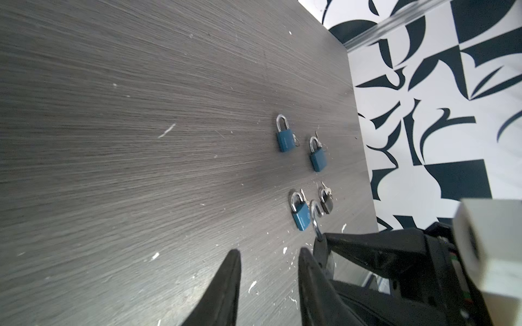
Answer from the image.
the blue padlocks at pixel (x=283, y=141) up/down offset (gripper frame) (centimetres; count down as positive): 4
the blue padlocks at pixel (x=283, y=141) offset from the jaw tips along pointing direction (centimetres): 24
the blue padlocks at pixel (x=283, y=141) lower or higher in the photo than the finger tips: higher
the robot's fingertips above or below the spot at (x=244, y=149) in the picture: below
